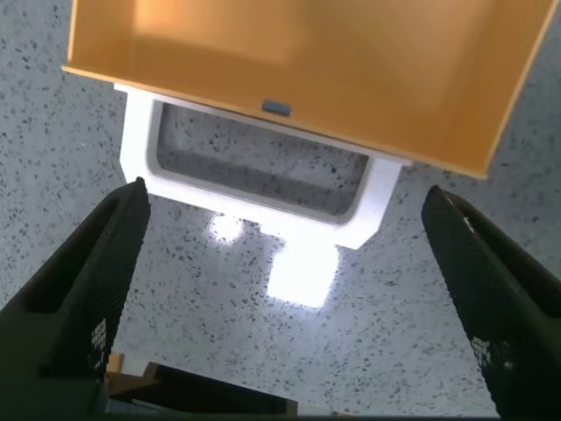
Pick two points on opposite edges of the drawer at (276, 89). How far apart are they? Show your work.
Physical span: about 18.2 cm
Edge pixels: (119, 89), (520, 89)
Span in the image = 520 - 119 = 401 px
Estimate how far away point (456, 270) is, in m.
0.107
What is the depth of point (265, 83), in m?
0.222
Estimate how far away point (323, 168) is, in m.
0.233
